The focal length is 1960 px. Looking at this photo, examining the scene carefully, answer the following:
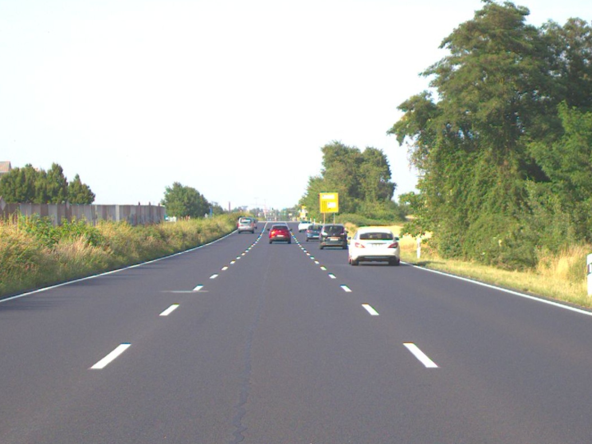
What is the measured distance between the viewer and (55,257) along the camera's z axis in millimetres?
49897

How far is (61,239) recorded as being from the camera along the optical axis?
191ft

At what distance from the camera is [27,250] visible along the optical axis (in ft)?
157

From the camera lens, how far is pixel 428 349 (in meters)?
23.4

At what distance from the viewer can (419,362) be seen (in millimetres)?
21494

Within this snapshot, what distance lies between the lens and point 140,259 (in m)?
74.8
